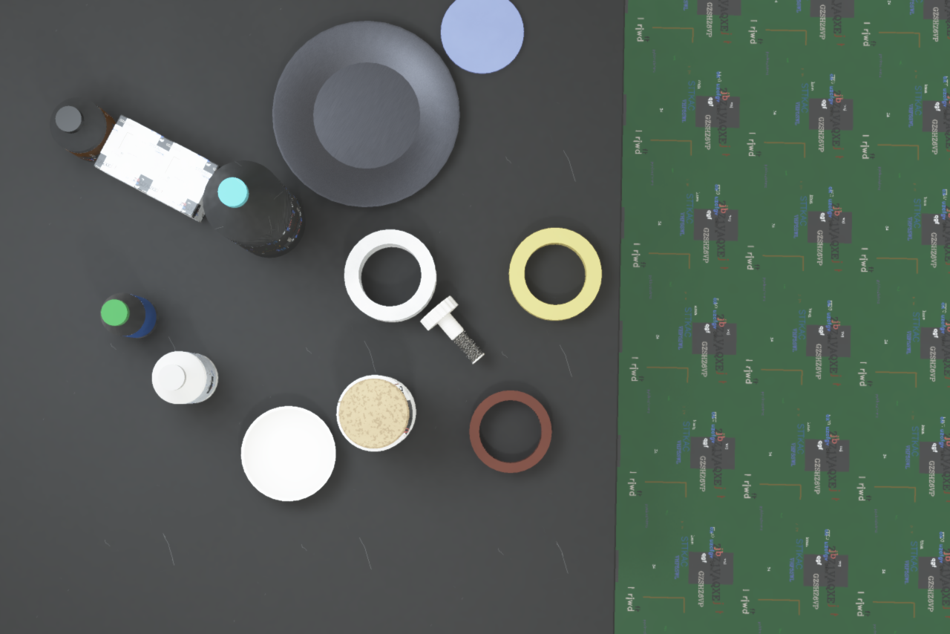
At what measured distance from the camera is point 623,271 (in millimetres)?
2964

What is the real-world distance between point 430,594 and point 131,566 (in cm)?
36.5

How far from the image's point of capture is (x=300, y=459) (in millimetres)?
2008

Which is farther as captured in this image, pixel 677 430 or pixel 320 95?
pixel 677 430

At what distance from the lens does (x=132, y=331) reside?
192.4 centimetres

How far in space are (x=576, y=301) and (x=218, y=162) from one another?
0.472m

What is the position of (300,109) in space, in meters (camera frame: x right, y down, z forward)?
(-0.214, -0.255, 2.022)

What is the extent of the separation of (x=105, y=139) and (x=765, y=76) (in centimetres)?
142.1

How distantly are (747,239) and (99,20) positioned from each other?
135.2 cm

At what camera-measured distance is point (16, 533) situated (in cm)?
200.9

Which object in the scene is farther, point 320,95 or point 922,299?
point 922,299

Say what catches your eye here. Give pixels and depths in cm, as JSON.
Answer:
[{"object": "bottle", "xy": [254, 209], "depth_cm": 175.2}]

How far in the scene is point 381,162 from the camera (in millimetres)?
2024

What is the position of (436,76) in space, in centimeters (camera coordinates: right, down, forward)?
(-4.8, -29.6, 201.9)

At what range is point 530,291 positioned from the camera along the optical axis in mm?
2021

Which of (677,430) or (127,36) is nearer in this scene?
(127,36)

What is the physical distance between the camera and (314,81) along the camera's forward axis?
2.025m

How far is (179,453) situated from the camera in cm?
201.3
